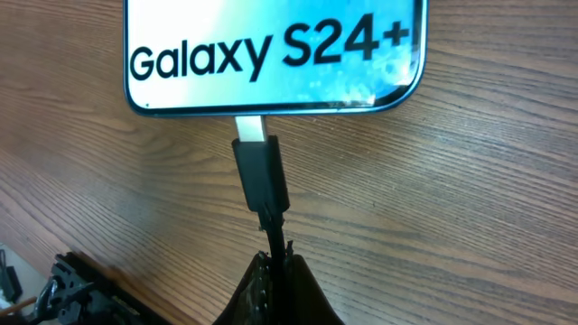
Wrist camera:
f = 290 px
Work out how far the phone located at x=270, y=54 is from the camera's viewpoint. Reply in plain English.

Looks like 6.6 cm.

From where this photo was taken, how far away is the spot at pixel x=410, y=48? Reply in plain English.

The spot at pixel x=410, y=48 sits about 5.7 cm away.

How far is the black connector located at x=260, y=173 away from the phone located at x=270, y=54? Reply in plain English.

My estimate is 3.1 cm.

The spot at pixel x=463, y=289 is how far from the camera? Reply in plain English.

23.5 cm.

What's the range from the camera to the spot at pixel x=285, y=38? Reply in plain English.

6.4 cm or so.

